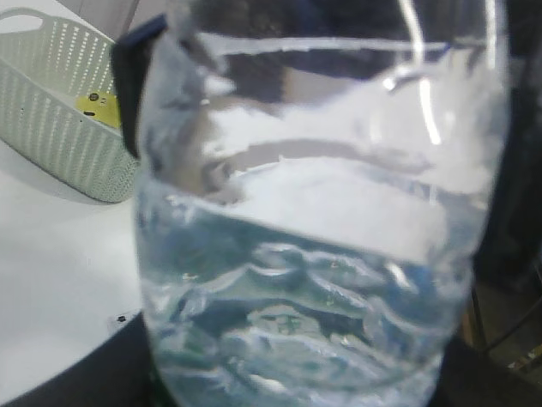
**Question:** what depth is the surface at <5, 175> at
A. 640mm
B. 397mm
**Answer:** B

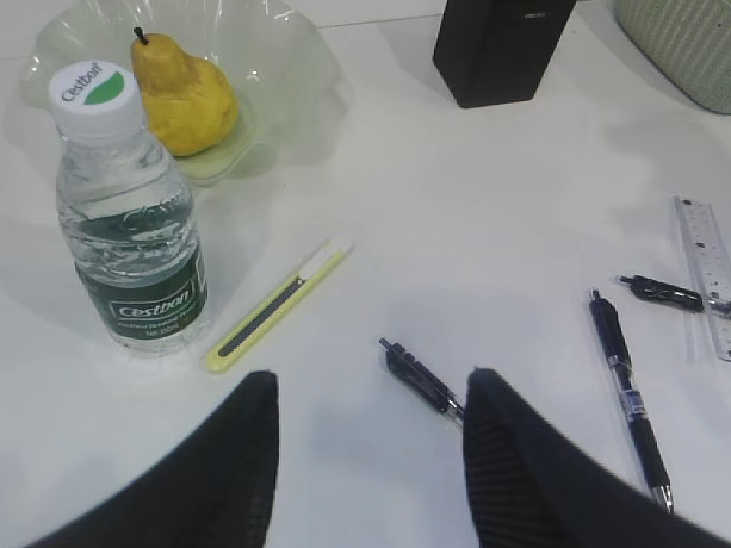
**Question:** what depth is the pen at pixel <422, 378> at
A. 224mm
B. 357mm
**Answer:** B

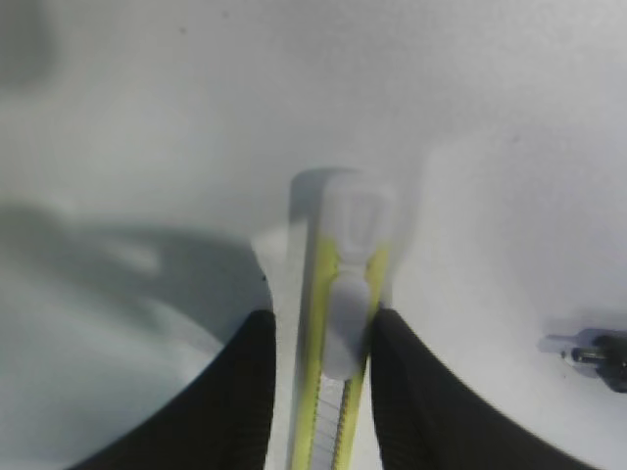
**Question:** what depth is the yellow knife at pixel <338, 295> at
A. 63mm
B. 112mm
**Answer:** B

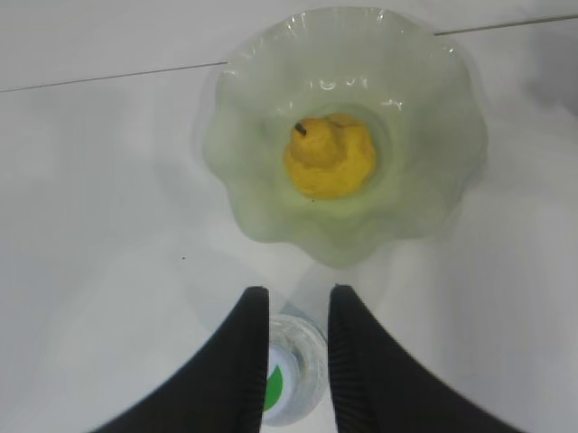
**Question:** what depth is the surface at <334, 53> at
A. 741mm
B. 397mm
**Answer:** B

